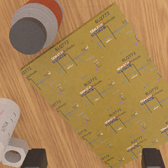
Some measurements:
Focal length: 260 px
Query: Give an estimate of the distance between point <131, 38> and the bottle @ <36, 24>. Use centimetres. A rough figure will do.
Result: That's roughly 14 cm.
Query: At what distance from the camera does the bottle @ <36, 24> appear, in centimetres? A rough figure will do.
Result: About 23 cm from the camera.
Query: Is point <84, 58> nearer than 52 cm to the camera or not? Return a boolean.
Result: true
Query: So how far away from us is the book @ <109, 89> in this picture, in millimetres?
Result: About 359 mm.
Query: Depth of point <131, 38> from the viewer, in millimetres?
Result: Approximately 327 mm.
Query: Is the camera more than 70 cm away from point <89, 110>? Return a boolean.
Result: false
